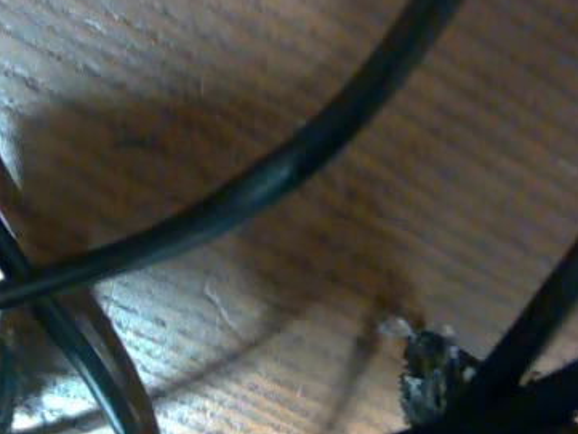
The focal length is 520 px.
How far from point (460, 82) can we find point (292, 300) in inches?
1.80

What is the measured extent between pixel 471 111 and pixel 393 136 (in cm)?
1.3

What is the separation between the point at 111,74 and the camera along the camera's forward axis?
0.08 m

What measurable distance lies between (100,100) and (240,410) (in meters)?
0.07

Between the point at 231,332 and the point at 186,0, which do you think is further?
the point at 231,332

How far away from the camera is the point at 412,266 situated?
9.7 cm

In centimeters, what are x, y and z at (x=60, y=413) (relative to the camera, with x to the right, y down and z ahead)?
(-4.3, 3.7, 9.4)

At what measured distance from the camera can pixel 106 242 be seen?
86 millimetres

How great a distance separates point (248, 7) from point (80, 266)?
0.163 ft

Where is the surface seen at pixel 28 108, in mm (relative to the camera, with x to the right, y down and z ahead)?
(-41, -17, 76)

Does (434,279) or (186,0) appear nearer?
(186,0)

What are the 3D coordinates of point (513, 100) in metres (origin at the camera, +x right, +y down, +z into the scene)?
(0.035, -0.019, 0.089)

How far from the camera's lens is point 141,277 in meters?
0.09

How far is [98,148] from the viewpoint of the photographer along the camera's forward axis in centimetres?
8.0

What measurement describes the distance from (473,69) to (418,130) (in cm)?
1.2

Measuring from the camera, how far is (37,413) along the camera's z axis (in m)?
0.09

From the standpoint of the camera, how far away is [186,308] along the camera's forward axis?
3.67 inches

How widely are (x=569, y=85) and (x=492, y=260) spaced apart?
0.03 meters

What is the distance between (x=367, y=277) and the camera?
0.317 ft

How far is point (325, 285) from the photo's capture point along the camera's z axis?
0.10m
